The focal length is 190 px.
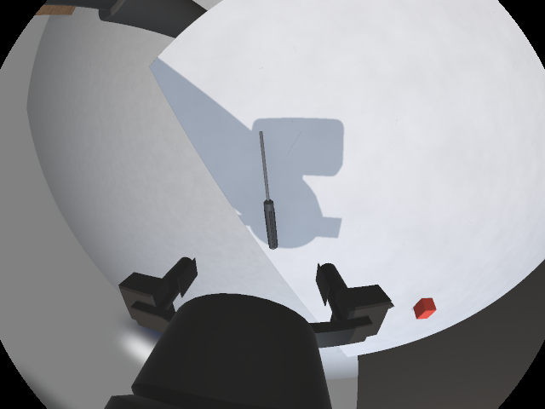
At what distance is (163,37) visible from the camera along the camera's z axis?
2.015 ft

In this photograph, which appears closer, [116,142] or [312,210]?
[312,210]

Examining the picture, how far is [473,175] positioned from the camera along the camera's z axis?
12.6cm

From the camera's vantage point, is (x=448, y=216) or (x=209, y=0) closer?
(x=448, y=216)

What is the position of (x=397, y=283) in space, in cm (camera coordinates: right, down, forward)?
(18.2, 11.5, 21.8)

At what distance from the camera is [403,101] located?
0.121 m

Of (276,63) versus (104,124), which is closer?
(276,63)

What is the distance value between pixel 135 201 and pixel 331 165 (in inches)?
60.16

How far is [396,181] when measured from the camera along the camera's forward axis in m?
0.157

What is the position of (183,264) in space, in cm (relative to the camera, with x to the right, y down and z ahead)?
(-5.5, 3.7, 10.5)

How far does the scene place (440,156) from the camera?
13.2 centimetres

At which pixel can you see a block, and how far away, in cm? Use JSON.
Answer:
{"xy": [424, 308], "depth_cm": 20.7}

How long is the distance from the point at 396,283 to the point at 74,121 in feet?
7.955

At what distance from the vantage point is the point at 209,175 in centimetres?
96.4

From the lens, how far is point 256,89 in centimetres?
14.5

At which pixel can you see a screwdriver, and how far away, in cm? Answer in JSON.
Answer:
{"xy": [268, 204], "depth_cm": 18.6}

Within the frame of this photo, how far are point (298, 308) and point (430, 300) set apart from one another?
4.508 feet

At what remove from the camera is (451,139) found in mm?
120

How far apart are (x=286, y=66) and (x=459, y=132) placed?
0.599 ft
